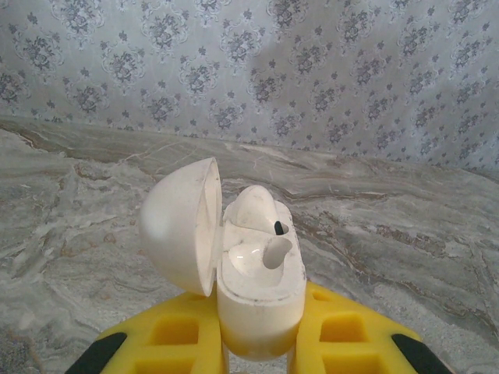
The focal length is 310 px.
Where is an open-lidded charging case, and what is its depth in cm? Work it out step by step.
Position in the image: (248, 248)
Endpoints: (165, 177), (298, 323)
Apparent span = √((298 − 165)² + (323 − 177)²) = 197 px
Actual span ≈ 4.6 cm
Distance from the camera = focal length × actual span / apparent span = 310 × 4.6 / 197 = 7.2 cm
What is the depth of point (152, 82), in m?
0.502
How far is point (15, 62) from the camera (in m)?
0.452
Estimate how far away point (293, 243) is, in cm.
7.7
